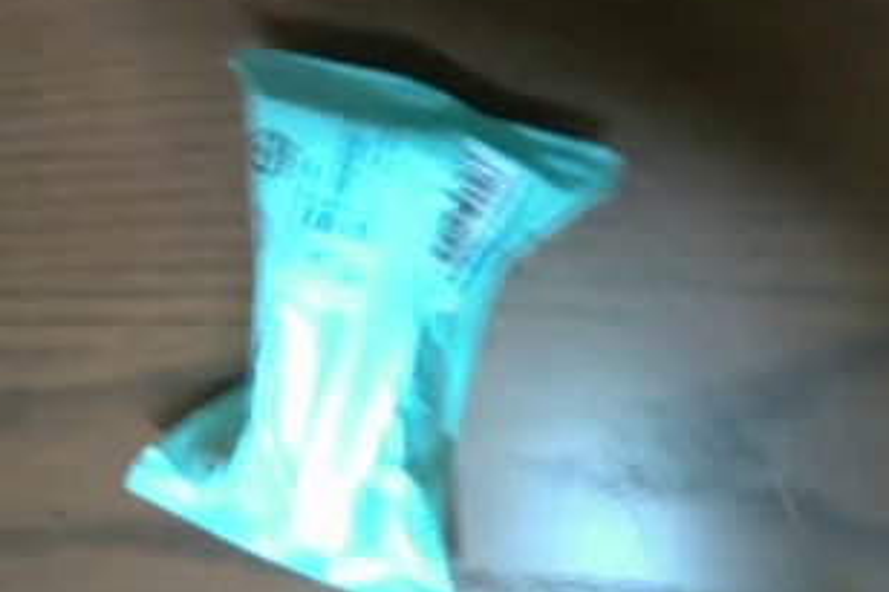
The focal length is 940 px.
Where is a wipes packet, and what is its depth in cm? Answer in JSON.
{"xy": [417, 192], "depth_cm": 19.8}
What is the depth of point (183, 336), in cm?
25.0
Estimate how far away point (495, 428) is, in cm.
24.2
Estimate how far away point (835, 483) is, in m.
0.232
